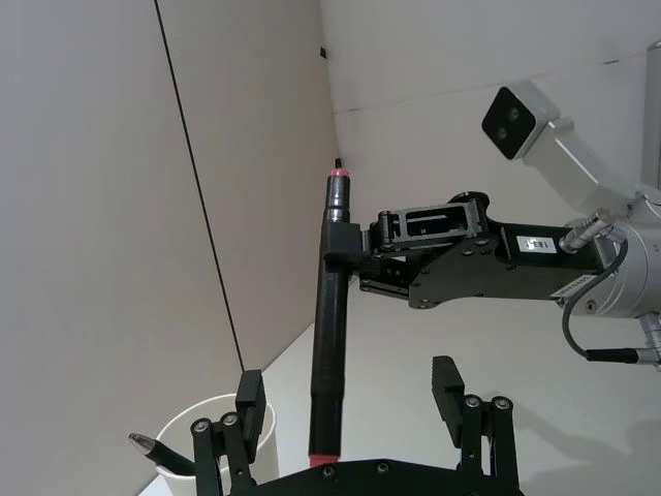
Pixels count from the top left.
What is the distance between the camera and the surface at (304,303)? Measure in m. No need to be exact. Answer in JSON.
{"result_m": 0.69}
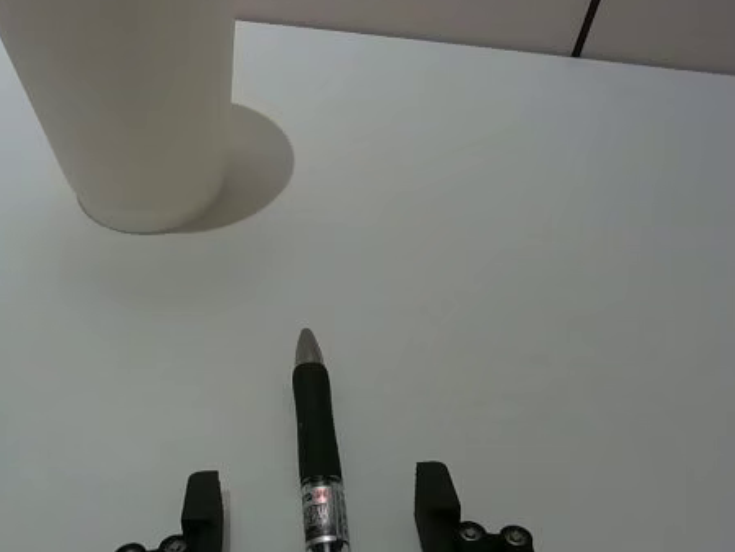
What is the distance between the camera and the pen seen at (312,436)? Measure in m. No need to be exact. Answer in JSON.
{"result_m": 0.18}
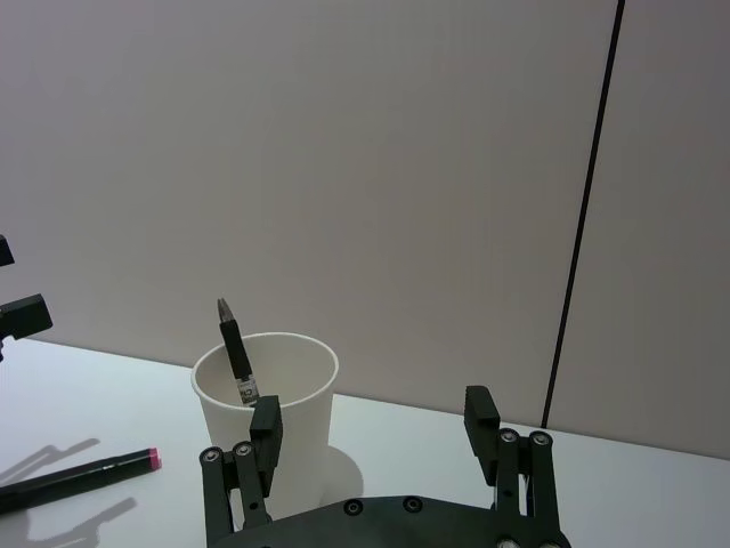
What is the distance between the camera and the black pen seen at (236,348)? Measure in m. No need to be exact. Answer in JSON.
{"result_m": 0.30}
